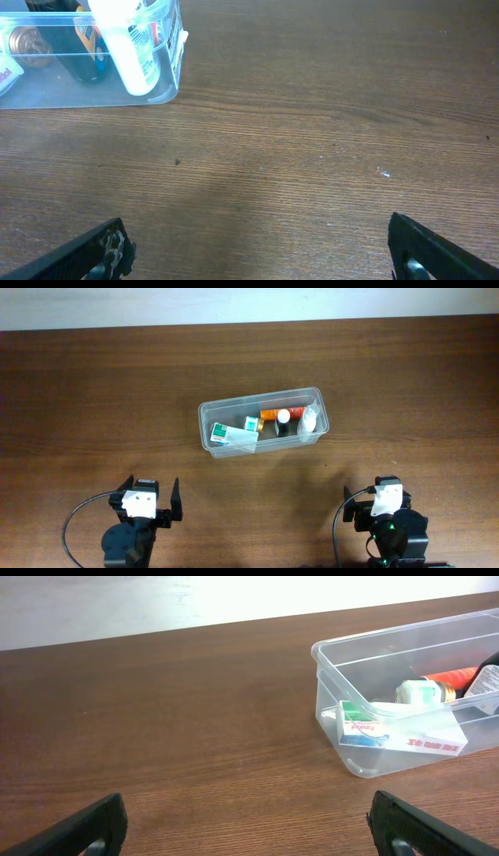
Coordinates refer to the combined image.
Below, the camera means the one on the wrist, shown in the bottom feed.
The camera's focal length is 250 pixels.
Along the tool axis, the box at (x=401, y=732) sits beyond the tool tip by 13 cm.
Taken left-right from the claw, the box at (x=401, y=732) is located 14 cm right.
